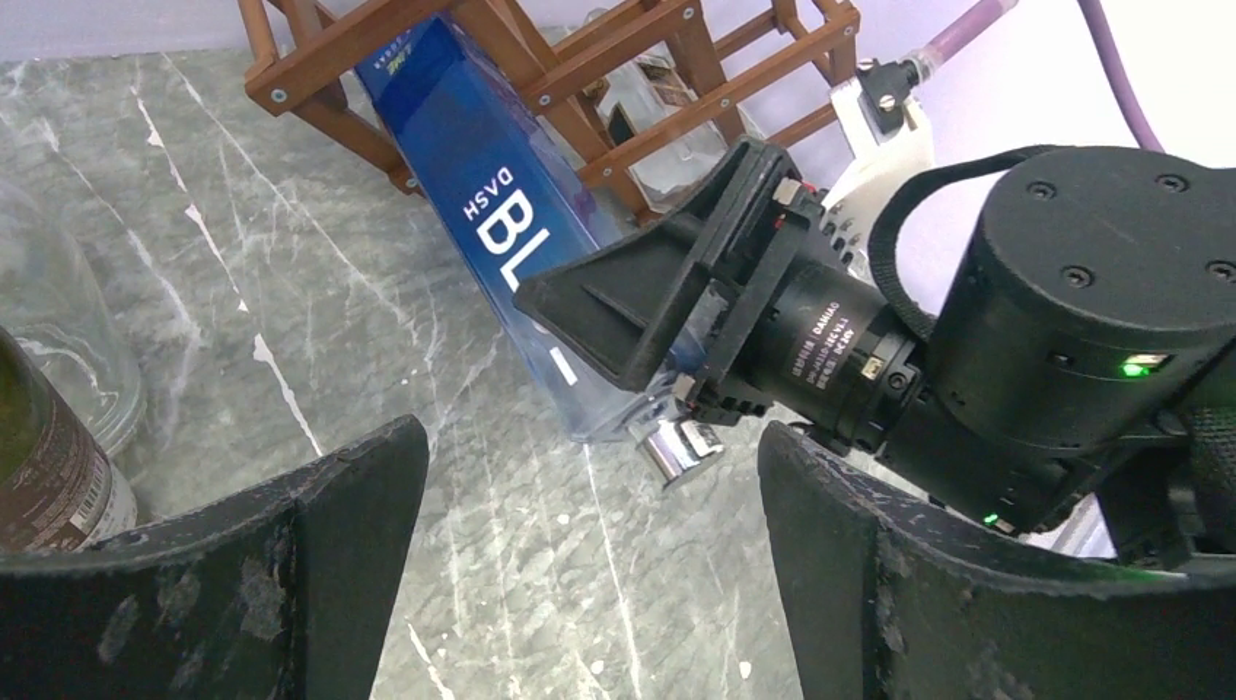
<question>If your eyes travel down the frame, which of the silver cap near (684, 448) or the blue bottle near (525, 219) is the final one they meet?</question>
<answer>the silver cap</answer>
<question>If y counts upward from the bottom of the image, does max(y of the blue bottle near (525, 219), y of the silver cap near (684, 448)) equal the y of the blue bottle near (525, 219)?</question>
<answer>yes</answer>
